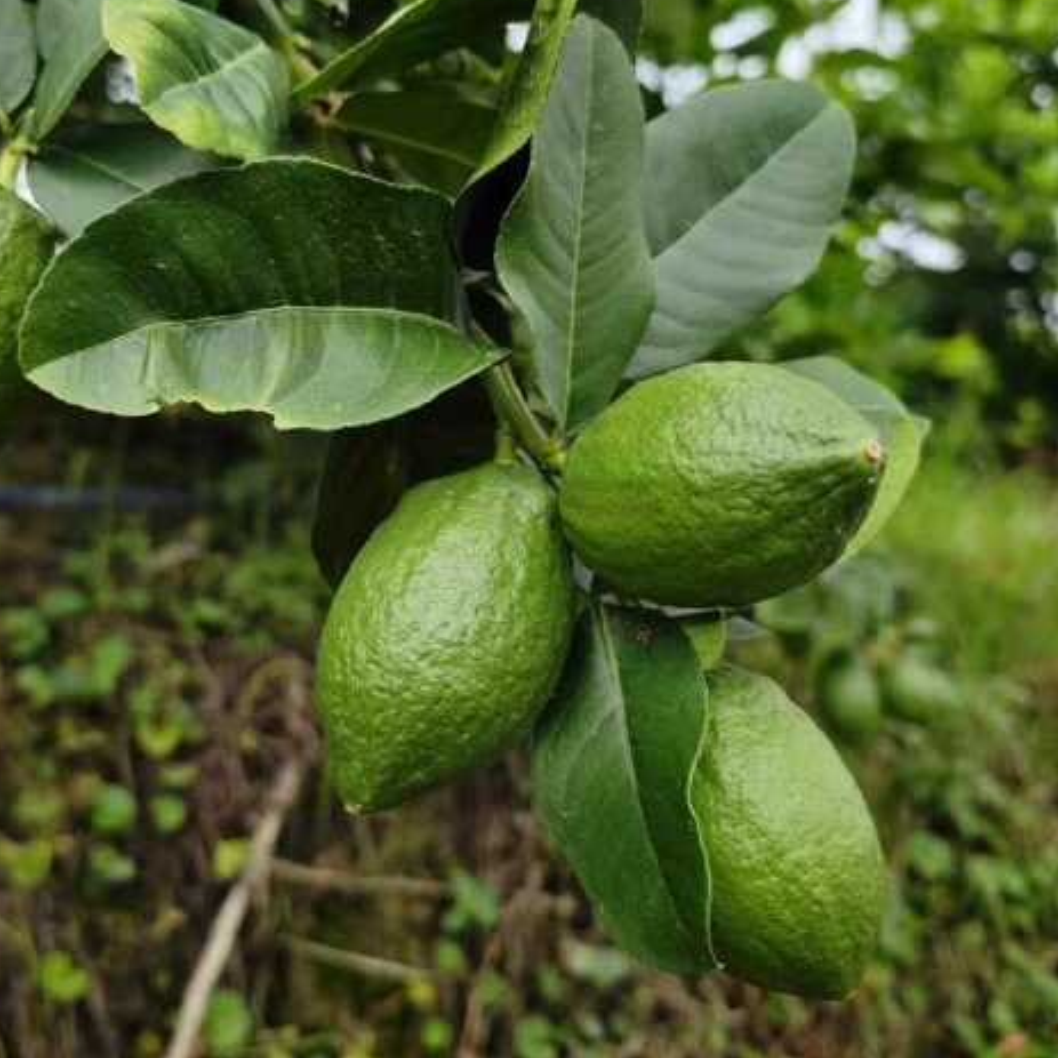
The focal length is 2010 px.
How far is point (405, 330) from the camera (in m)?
0.43
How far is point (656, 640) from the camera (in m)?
0.42
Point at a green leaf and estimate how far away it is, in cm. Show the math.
Position in the image: (254, 300)
Edge pixels: (26, 318), (451, 286)
Span in the image = √((451 - 26)² + (318 - 286)²) = 426 px
Actual span ≈ 8.9 cm
Distance from the camera = focal length × actual span / span in the image = 2010 × 8.9 / 426 = 42.0 cm
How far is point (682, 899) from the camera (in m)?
0.40
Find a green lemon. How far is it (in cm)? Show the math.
Position in the image: (444, 636)
Edge pixels: (357, 810), (526, 467)
Span in the image = √((526 - 357)² + (810 - 467)²) = 382 px
Actual span ≈ 7.9 cm
Distance from the camera = focal length × actual span / span in the image = 2010 × 7.9 / 382 = 41.6 cm
